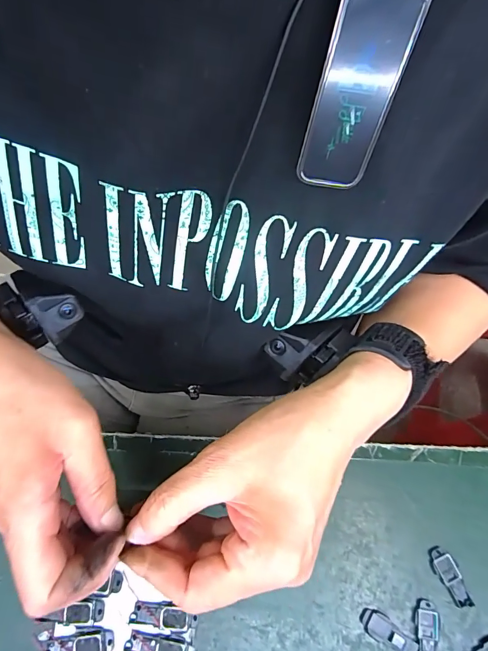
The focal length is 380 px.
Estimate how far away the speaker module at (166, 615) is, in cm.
22.4
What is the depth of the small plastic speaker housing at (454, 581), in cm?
26.6
